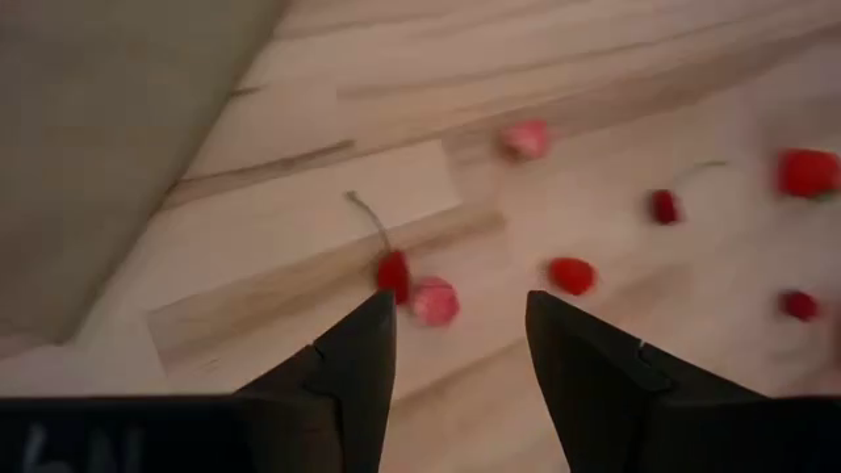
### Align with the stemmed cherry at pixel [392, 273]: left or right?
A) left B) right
A

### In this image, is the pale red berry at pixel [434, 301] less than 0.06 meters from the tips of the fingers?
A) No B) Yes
A

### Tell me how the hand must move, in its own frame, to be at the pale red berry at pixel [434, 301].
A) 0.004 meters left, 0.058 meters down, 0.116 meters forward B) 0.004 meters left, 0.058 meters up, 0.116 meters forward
A

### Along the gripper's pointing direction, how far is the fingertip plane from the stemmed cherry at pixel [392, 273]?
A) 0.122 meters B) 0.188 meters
A

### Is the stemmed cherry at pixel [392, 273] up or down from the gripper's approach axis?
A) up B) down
B

